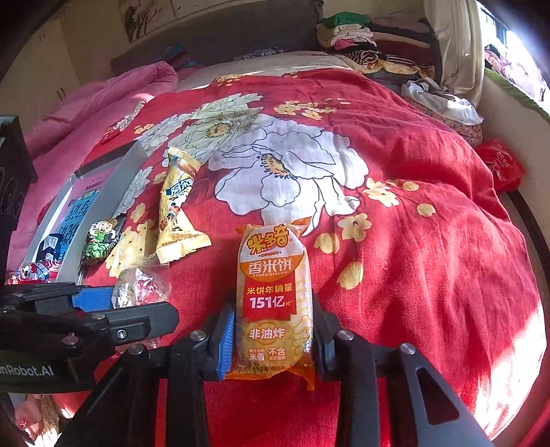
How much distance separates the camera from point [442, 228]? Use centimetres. 11.7
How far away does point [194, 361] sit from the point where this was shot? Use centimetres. 6.3
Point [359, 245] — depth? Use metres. 0.122
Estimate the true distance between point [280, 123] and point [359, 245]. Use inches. 6.3
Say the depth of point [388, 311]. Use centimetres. 9.9
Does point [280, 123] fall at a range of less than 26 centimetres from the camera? yes
